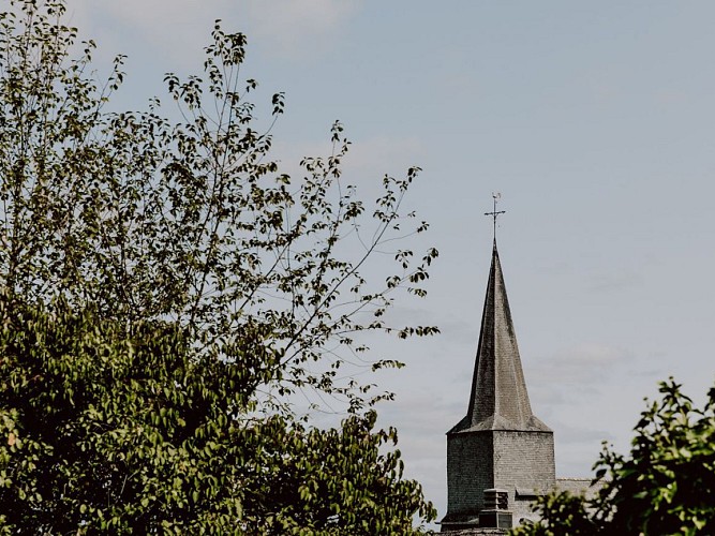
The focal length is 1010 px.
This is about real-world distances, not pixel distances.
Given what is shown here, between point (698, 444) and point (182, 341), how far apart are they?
1190 centimetres

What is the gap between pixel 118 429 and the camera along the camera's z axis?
15.4 meters

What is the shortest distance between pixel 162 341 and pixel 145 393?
42.4 inches

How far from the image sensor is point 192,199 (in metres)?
22.3

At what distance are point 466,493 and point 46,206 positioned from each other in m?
60.3

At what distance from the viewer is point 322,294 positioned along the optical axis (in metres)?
22.1

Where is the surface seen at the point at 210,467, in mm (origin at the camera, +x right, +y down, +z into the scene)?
(-2294, 3124, 15820)

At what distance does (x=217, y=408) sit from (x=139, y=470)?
1702mm

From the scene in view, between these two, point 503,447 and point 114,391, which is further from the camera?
point 503,447

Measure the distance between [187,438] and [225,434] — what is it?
2.14 feet

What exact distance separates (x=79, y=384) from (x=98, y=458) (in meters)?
1.20

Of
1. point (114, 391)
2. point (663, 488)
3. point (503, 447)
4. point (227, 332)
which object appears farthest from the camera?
point (503, 447)

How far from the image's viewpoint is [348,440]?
17.4m

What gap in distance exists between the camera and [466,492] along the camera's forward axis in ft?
253

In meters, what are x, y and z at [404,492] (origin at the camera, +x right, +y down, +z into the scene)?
(0.81, 3.86, 17.37)

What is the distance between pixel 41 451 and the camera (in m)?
15.8

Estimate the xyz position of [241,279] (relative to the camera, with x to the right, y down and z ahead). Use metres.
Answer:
(-2.51, 0.24, 21.98)

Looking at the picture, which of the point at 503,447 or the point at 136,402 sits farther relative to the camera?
the point at 503,447

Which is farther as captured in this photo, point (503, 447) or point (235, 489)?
point (503, 447)

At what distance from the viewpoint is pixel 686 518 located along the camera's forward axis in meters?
6.78

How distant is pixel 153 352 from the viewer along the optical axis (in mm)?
17221

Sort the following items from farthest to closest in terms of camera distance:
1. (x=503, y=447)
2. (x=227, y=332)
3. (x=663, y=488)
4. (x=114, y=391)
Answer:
(x=503, y=447)
(x=227, y=332)
(x=114, y=391)
(x=663, y=488)

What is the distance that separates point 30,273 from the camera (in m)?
21.7
